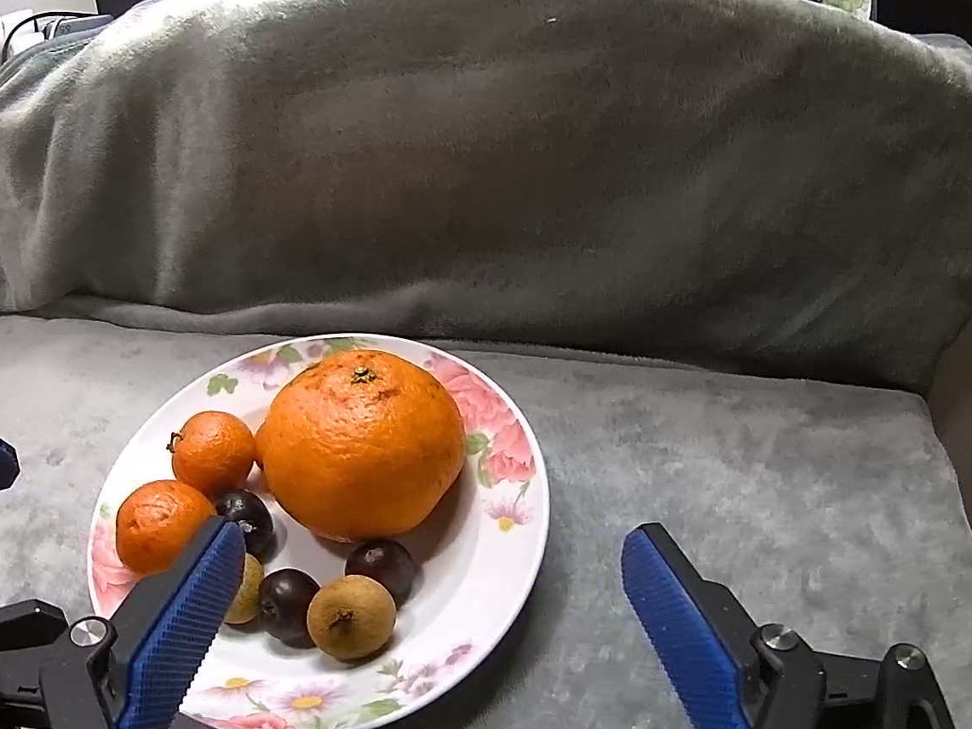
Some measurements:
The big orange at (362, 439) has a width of 0.068 metres.
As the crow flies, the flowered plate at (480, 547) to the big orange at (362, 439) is 0.056 metres.
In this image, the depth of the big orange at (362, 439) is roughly 0.163 metres.
